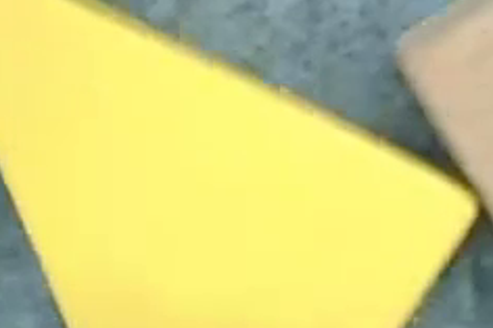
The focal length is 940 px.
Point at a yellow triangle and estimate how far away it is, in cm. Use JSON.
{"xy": [199, 241], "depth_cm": 10.8}
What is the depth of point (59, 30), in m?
0.101
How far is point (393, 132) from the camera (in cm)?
10.8
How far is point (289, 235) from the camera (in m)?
0.107
